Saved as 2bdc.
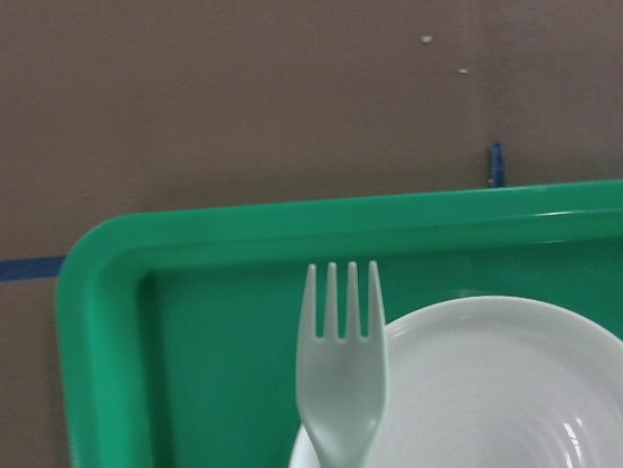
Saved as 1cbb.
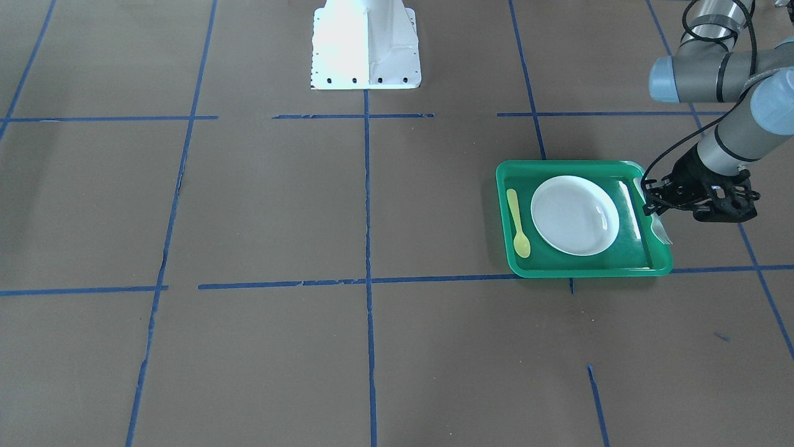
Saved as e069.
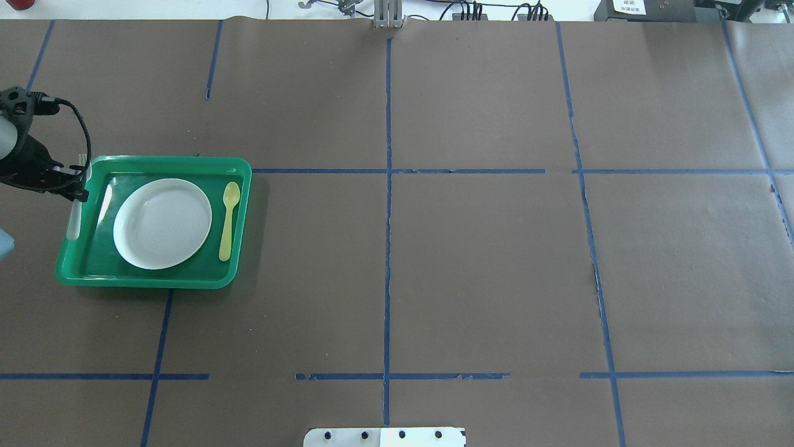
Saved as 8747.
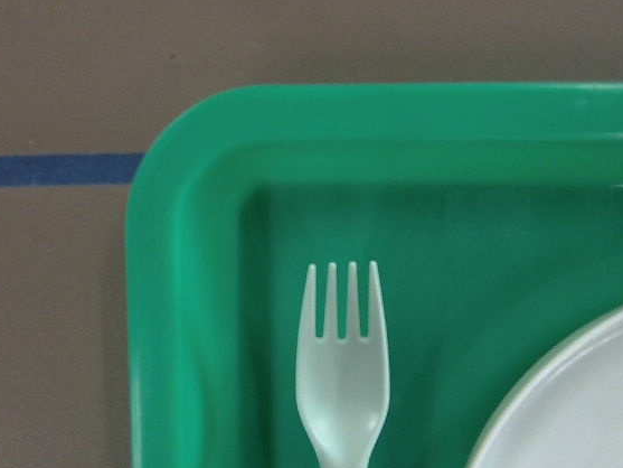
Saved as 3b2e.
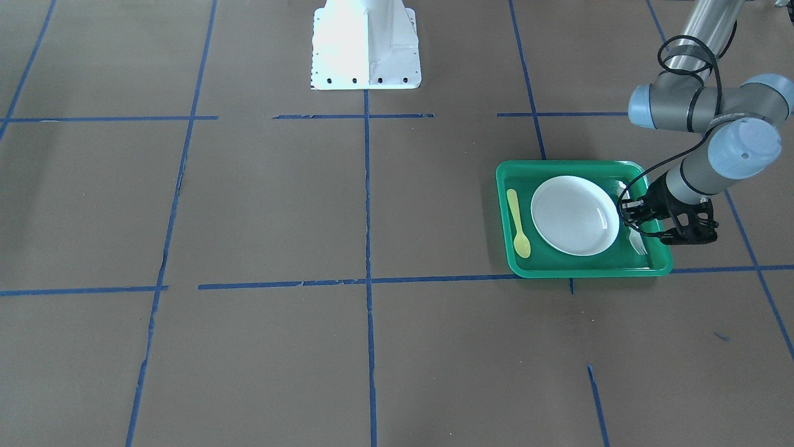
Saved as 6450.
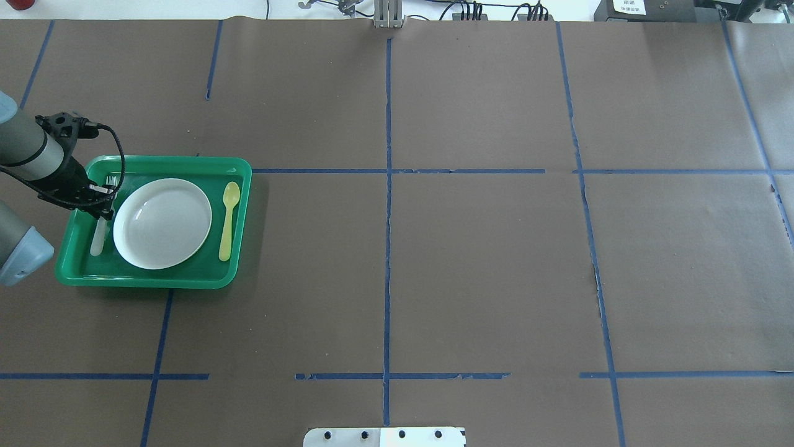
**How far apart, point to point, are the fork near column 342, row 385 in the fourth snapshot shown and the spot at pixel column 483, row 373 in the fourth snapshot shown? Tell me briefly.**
About 5.9 cm apart.

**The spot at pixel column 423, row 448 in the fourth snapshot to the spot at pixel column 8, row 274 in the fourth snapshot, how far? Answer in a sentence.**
I get 15.8 cm.

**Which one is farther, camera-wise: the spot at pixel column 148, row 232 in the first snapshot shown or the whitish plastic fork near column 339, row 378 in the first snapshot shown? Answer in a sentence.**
The more distant is the spot at pixel column 148, row 232 in the first snapshot shown.

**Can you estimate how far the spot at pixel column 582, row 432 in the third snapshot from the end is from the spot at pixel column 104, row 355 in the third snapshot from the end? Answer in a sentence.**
I'd say 16.5 cm.

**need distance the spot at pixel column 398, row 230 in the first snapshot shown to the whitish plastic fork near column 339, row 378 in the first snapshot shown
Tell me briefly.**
Somewhere around 9.5 cm.

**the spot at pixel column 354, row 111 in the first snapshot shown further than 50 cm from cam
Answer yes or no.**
no

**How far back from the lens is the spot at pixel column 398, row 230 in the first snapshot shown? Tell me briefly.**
Maybe 22.7 cm.

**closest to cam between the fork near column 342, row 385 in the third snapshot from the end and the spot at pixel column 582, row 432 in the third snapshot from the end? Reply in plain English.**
The fork near column 342, row 385 in the third snapshot from the end, it seems.

